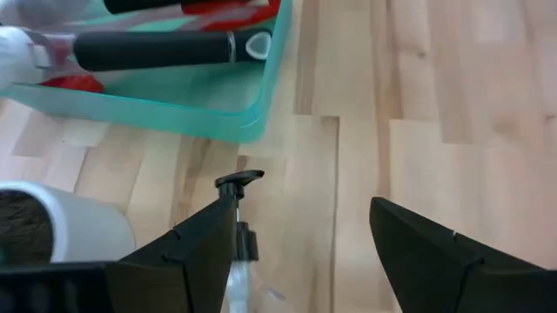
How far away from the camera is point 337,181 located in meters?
0.243

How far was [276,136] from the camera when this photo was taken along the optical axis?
10.23 inches

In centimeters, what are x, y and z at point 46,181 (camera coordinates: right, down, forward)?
(-21.7, 2.0, 25.7)

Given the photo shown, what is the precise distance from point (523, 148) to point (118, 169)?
35.9cm

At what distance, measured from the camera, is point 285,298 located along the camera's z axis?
215mm

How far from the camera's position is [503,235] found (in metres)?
0.219

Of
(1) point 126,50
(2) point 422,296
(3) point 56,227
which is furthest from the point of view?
(1) point 126,50

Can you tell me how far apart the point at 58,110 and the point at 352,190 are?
0.281 m

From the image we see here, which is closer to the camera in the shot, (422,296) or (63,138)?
(422,296)

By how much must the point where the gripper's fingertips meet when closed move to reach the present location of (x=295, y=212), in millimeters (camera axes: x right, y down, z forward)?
(2, 26, 127)

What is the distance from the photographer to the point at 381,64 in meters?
0.278

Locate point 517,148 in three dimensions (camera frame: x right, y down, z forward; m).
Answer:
(0.205, -0.010, 0.242)

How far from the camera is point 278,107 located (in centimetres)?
27.0

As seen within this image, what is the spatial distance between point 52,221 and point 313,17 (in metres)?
0.291

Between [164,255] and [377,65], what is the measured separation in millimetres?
274

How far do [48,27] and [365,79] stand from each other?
26.7 centimetres

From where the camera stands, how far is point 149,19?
0.863 feet

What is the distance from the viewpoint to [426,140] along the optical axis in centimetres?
24.9

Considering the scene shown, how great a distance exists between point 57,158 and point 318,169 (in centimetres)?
24.6

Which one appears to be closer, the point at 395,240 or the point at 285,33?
the point at 395,240

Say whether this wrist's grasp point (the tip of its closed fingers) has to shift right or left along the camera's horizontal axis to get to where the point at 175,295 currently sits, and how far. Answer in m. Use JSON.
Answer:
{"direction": "left", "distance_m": 0.032}

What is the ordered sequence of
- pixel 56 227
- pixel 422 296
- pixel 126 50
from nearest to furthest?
pixel 422 296
pixel 56 227
pixel 126 50

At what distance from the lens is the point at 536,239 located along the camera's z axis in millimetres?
217

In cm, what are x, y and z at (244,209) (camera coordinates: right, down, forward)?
(-3.1, 4.3, 23.9)

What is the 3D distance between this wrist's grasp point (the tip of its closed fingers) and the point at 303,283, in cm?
13.3

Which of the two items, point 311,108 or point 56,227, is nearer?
point 56,227

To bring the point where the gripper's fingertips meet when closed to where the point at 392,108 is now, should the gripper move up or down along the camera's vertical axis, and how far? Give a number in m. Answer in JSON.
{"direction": "up", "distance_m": 0.067}
